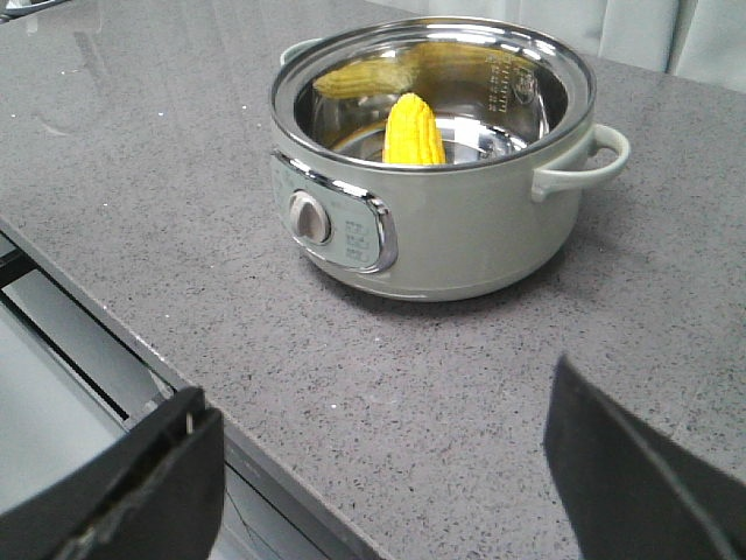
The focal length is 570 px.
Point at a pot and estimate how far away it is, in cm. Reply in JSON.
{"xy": [466, 233], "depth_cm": 37.5}
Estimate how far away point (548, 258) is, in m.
0.432
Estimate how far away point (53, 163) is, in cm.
63.9
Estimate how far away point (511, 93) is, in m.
0.490
